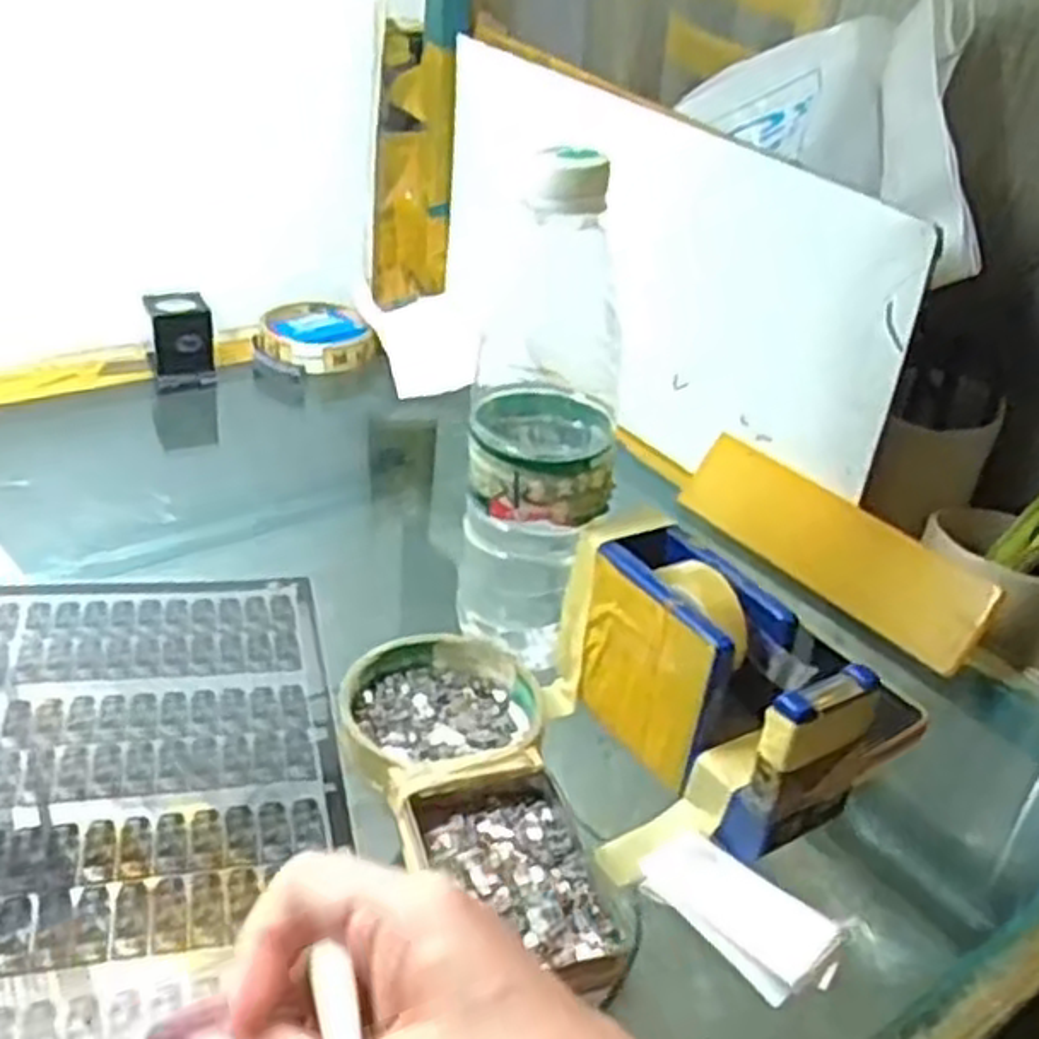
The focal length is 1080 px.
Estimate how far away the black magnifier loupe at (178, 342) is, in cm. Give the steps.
Edges: (177, 292), (177, 390)
Real size: about 6.5 cm
Size in pixels = 390 - 292 = 98 px
Distance from the camera = focal length * real size / size in pixels = 1080 * 6.5 / 98 = 71.6 cm
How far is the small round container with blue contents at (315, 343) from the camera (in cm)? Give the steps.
Edges: (254, 338), (376, 338)
Real size: about 8.7 cm
Size in pixels = 376 - 254 = 122 px
Distance from the camera = focal length * real size / size in pixels = 1080 * 8.7 / 122 = 77.0 cm
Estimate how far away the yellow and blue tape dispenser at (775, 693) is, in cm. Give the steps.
Edges: (599, 543), (884, 762)
Real size: about 14.2 cm
Size in pixels = sqrt((884 - 599)^2 + (762 - 543)^2) = 359 px
Distance from the camera = focal length * real size / size in pixels = 1080 * 14.2 / 359 = 42.7 cm
